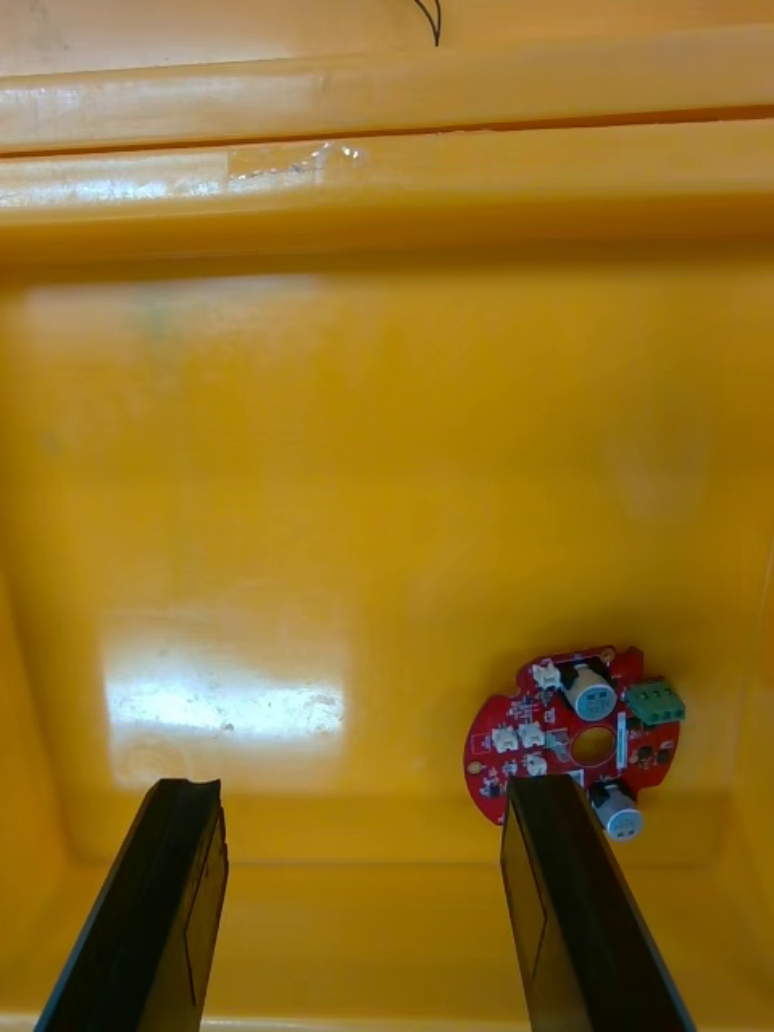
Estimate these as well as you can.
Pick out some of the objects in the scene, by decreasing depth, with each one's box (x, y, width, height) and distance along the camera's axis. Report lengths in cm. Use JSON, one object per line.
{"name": "red circuit board", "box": [463, 647, 217, 177], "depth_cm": 24.6}
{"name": "yellow plastic bin", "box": [0, 29, 774, 1003], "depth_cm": 22.3}

